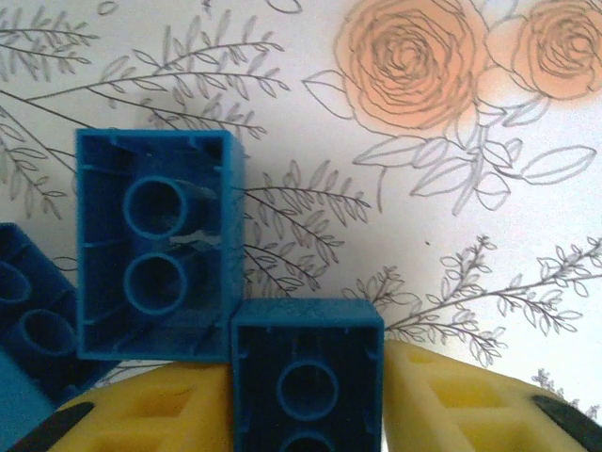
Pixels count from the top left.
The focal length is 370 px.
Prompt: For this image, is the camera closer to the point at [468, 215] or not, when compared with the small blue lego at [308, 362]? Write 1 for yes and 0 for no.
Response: 0

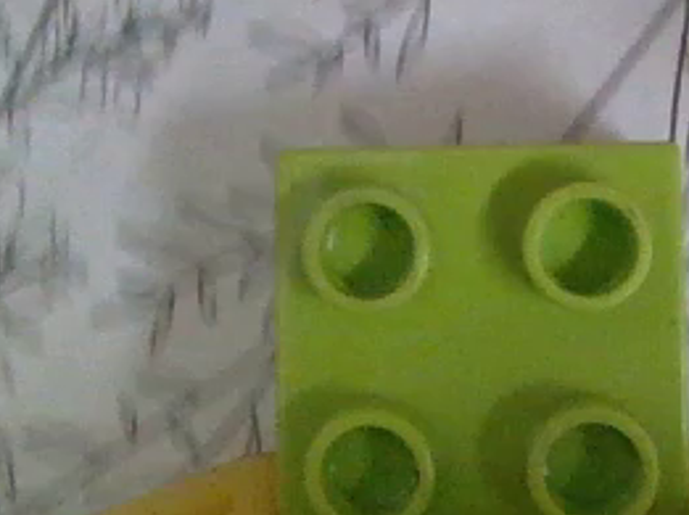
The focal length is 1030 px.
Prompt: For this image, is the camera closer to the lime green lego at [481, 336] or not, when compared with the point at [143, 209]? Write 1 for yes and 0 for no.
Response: 1

